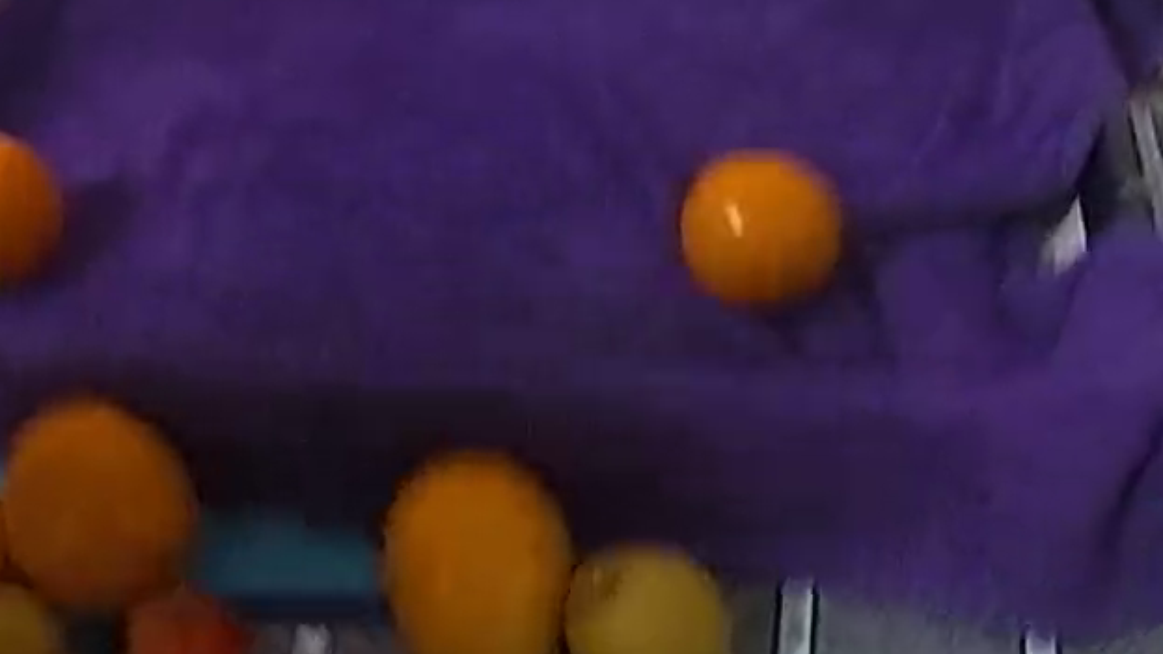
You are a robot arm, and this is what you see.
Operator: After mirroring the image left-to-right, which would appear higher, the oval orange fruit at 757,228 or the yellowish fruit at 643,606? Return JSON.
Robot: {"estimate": "the oval orange fruit"}
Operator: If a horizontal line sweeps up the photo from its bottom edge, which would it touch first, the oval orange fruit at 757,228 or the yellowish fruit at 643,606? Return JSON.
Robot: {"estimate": "the yellowish fruit"}
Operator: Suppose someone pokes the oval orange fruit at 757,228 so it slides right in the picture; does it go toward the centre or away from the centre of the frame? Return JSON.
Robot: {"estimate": "away from the centre"}
